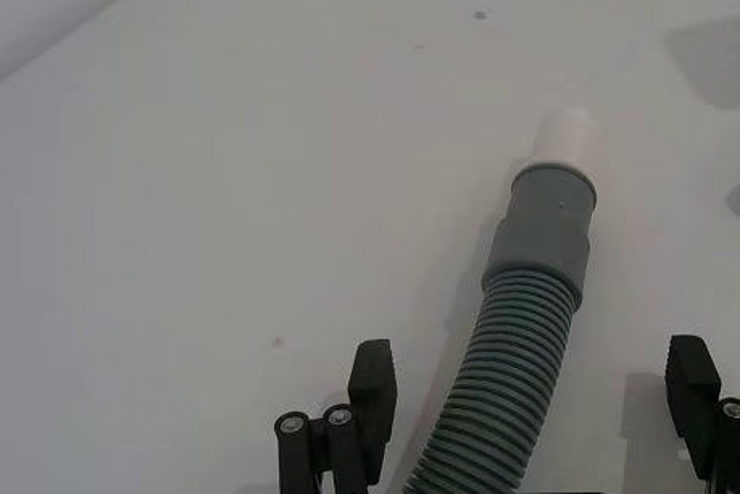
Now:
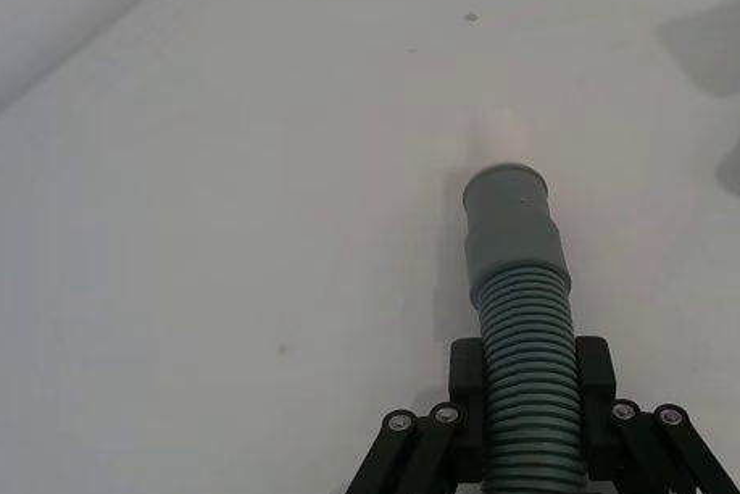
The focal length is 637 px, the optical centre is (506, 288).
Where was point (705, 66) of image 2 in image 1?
[720, 87]
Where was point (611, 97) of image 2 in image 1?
[628, 112]
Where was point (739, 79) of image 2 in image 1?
out of view
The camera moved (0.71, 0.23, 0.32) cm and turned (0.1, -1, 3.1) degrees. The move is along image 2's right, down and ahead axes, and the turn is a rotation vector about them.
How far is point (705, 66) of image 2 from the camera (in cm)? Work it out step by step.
In image 1: (720, 87)
Lens distortion: small
Without the rotation = (720, 87) rotated by (-0.1, 1, -3.1) degrees = (721, 75)
Disparity in x = 721 - 705 = 16 px
Pixels from centre = 721 - 506 = 215 px
Depth = (focal length × move right - pixels from centre × move ahead) / disparity = (637 × 0.71 - 215 × 0.32) / 16 = (452.27 - 68.8) / 16 = 383.47 / 16 = 24.0 cm
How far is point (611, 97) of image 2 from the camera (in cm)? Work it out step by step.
In image 1: (628, 112)
Lens distortion: small
Without the rotation = (628, 112) rotated by (-0.1, 1, -3.1) degrees = (630, 106)
Disparity in x = 630 - 611 = 19 px
Pixels from centre = 630 - 506 = 124 px
Depth = (focal length × move right - pixels from centre × move ahead) / disparity = (637 × 0.71 - 124 × 0.32) / 19 = (452.27 - 39.68) / 19 = 412.59 / 19 = 21.7 cm
